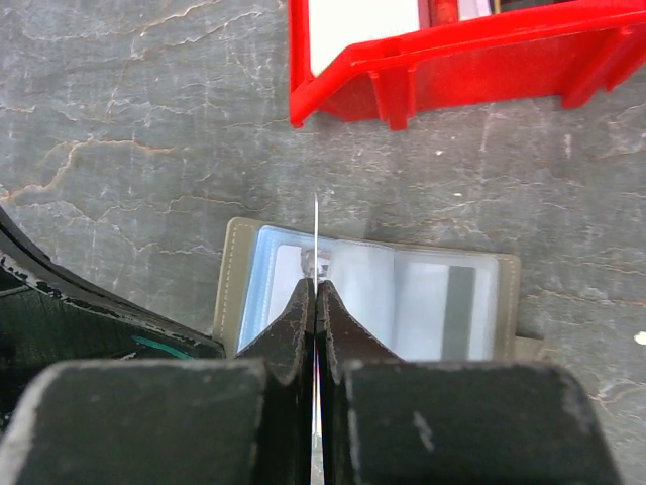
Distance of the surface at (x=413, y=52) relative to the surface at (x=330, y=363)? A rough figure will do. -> 13 cm
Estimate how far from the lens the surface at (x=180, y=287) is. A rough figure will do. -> 25 cm
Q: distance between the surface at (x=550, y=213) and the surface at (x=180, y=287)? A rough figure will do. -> 22 cm
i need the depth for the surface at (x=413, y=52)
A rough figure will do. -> 15 cm
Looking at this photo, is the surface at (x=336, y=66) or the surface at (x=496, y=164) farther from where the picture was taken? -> the surface at (x=496, y=164)
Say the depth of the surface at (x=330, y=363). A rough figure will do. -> 8 cm
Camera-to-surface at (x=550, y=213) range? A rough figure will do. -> 21 cm
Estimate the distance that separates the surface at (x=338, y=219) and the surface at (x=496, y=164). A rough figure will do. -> 9 cm
